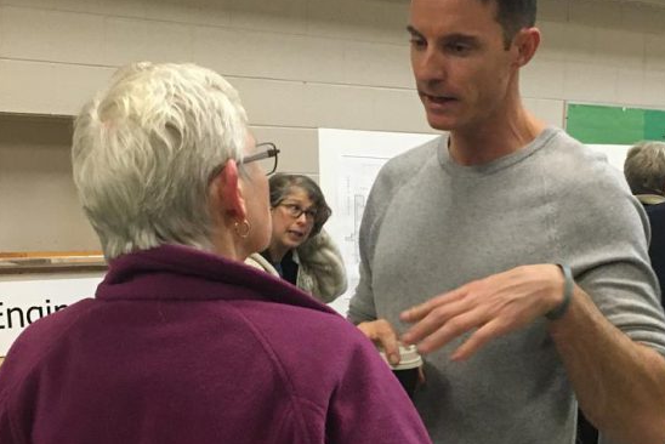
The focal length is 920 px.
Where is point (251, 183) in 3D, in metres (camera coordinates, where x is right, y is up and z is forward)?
(-0.10, 0.05, 1.11)

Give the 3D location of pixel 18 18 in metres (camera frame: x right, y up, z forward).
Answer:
(-1.23, 0.80, 3.57)

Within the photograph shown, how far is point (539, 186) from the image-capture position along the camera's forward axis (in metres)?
1.36

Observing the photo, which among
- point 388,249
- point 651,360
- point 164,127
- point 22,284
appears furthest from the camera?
point 22,284

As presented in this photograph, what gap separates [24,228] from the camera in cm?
381

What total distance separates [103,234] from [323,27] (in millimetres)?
3262

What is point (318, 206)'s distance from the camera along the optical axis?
3.87 metres

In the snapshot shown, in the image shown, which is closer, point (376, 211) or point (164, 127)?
point (164, 127)

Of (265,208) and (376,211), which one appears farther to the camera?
(376,211)

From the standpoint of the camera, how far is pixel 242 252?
1.13m

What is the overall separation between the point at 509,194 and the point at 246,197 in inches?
18.7

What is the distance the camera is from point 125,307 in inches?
39.4

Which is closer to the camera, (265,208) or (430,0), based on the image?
(265,208)

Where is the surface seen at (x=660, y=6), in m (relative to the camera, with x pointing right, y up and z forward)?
(1.84, 1.21, 5.19)

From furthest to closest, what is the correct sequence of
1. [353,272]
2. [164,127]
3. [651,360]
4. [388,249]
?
[353,272] > [388,249] > [651,360] > [164,127]

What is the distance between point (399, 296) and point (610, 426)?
0.39 metres

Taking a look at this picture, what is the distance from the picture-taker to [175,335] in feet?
3.16

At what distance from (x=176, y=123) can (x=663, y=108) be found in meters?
4.75

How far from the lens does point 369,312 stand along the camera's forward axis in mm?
1662

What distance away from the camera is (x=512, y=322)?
1.07m

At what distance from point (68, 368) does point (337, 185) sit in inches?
129

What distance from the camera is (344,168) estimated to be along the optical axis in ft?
14.0

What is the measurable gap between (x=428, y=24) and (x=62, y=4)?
8.69ft
